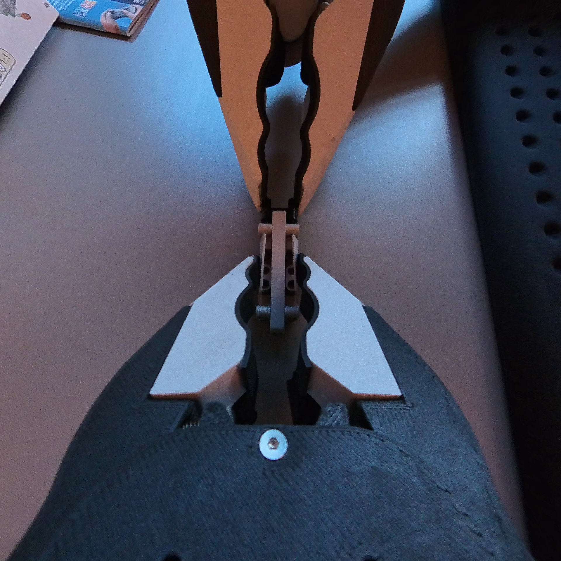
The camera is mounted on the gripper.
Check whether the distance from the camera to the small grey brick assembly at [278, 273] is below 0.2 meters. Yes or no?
yes
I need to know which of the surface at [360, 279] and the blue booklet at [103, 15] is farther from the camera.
the blue booklet at [103, 15]
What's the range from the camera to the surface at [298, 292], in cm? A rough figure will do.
14 centimeters
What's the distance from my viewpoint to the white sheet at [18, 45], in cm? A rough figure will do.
19 centimeters
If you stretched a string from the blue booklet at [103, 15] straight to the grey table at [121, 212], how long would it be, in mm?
208 millimeters
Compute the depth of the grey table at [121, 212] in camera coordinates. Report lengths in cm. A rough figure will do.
17 centimeters
